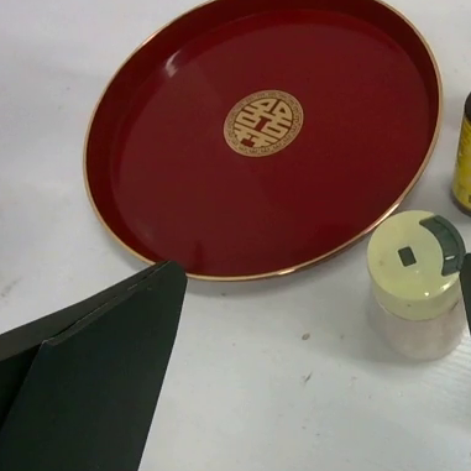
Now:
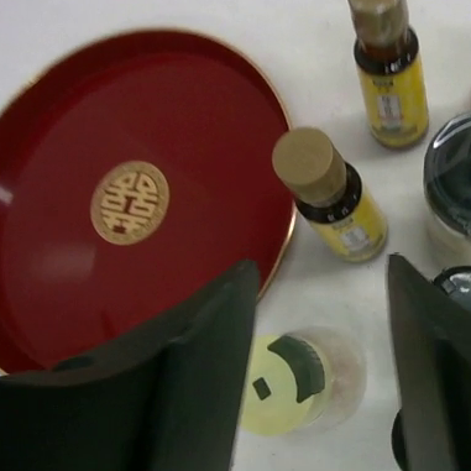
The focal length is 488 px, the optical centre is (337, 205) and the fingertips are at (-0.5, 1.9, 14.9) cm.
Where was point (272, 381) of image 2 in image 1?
[419, 252]
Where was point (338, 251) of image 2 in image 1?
[468, 192]
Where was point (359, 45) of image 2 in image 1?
out of view
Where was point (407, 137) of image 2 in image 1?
out of view
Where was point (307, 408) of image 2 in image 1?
[446, 285]
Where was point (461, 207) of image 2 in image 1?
out of view
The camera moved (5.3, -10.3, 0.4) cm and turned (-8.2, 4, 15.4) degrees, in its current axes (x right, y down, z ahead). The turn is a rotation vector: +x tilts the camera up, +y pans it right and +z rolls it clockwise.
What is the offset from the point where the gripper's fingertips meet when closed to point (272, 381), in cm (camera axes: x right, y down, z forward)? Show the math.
In image 1: (419, 252)
Lens distortion: small
With the camera's turn undone = (419, 252) rotated by (8.2, -4, -15.4) degrees = (385, 164)
Parallax in y = 164 - 381 = -217 px
Pixels from centre = 164 - 205 = -41 px
Depth = (focal length * move down - pixels from centre * move ahead) / parallax = (488 * (-10.3) - (-41) * 0.4) / (-217) = (-5026.4 - (-16.4)) / (-217) = -5010 / (-217) = 23.1 cm
Right of the camera = (x - centre x) * depth / focal length = (272 - 337) * 23.1 / 488 = -3.1 cm
Down from the camera = (y - centre y) * depth / focal length = (381 - 205) * 23.1 / 488 = 8.3 cm
From the fingertips = (right, down, depth) - fingertips = (-3.1, 8.3, 23.1) - (-0.5, 1.9, 14.9) = (-2.6, 6.4, 8.2) cm
Is that point where the fingertips would close? no
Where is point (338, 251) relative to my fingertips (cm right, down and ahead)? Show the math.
In image 1: (468, 192)
Lens distortion: small
With the camera's turn undone = (468, 192) rotated by (8.2, -4, -15.4) degrees = (417, 93)
Parallax in y = 93 - 251 = -158 px
Pixels from centre = 93 - 205 = -112 px
Depth = (focal length * move down - pixels from centre * move ahead) / parallax = (488 * (-10.3) - (-112) * 0.4) / (-158) = (-5026.4 - (-44.8)) / (-158) = -4981.6 / (-158) = 31.5 cm
Right of the camera = (x - centre x) * depth / focal length = (338 - 337) * 31.5 / 488 = 0.1 cm
Down from the camera = (y - centre y) * depth / focal length = (251 - 205) * 31.5 / 488 = 3.0 cm
From the fingertips = (right, down, depth) - fingertips = (0.1, 3.0, 31.5) - (-0.5, 1.9, 14.9) = (0.6, 1.1, 16.6) cm
Is that point where the fingertips would close? no
